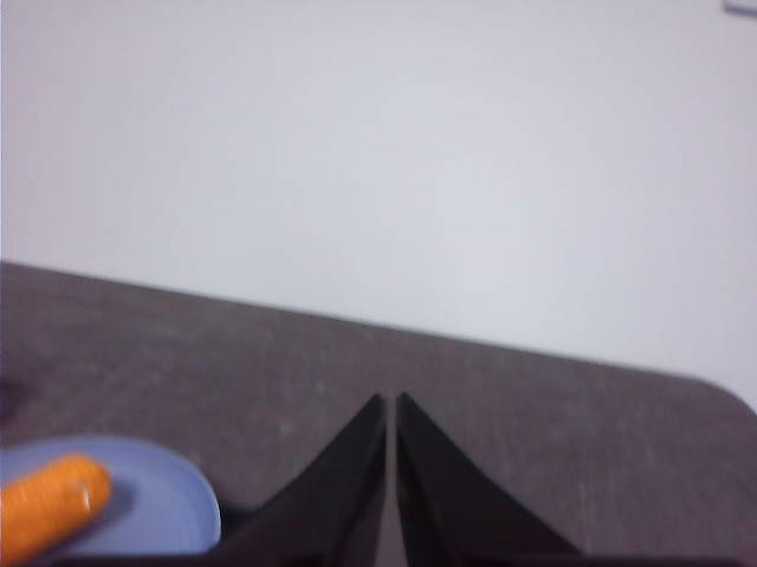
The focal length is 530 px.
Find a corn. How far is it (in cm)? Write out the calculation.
Location: (47, 507)
Endpoints: (30, 474), (66, 538)
Size in the image = sqrt((66 - 30)^2 + (538 - 474)^2) = 73 px
True size: about 4.7 cm
Distance from the camera = focal length * true size / size in the image = 530 * 4.7 / 73 = 34.1 cm
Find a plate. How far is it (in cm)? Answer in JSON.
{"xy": [167, 509], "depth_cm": 38.7}
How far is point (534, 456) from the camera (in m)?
0.54
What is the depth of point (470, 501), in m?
0.08
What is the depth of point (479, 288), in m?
0.76
